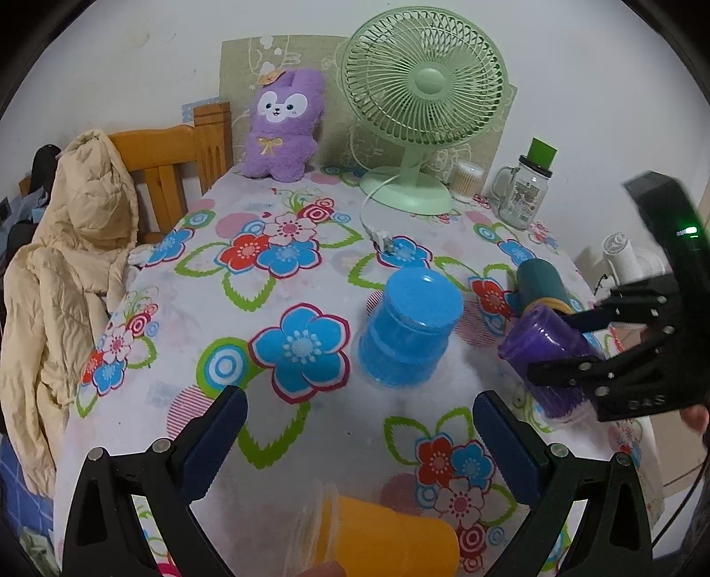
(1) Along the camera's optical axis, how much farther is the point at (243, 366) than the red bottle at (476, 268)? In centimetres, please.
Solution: Red bottle not visible
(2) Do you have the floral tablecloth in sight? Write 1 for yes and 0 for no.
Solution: 1
